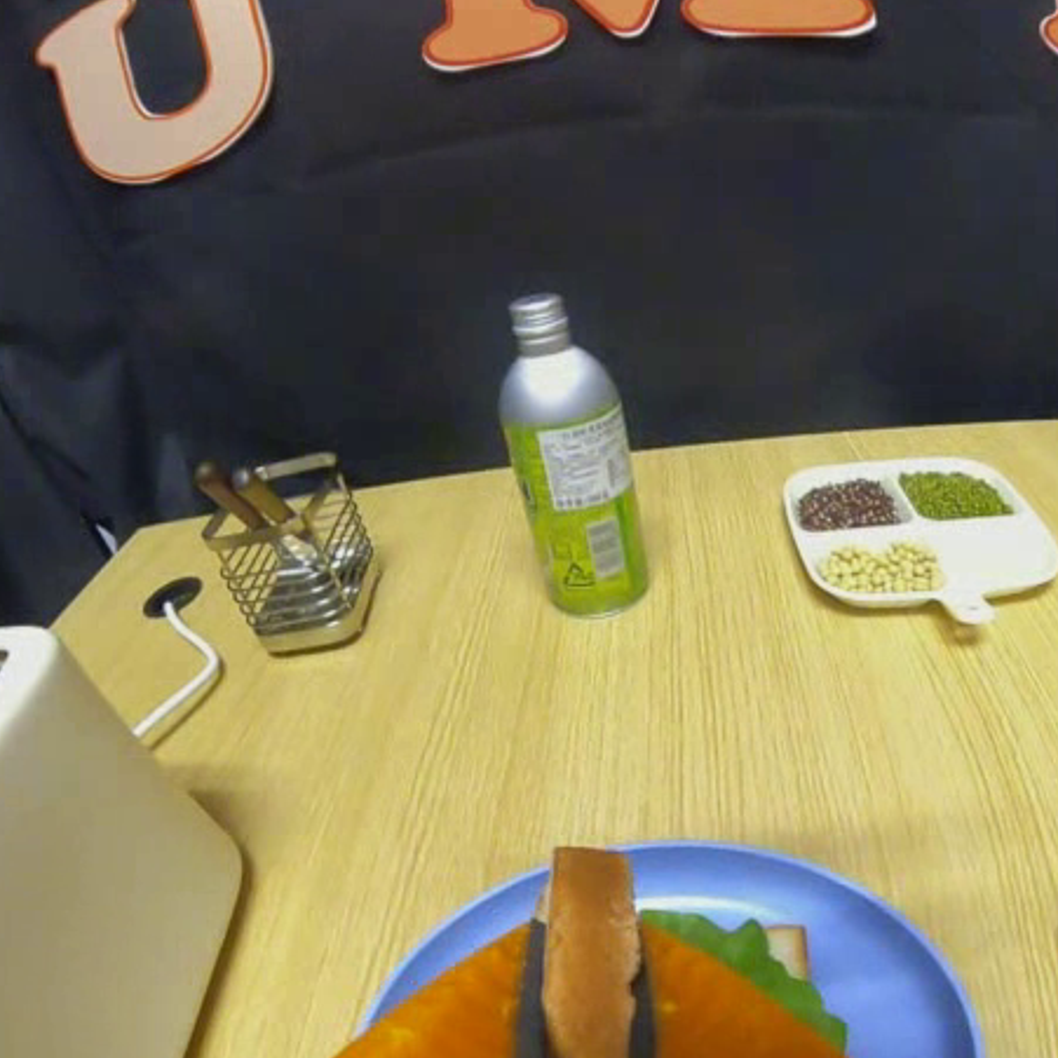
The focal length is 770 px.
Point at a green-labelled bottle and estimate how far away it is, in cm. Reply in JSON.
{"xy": [561, 399], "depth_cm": 37.5}
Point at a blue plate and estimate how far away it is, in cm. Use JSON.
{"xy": [876, 962], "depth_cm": 23.5}
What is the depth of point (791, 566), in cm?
47.0
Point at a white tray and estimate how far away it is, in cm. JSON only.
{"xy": [1000, 559], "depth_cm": 41.3}
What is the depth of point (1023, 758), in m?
0.31
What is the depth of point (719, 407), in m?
0.67
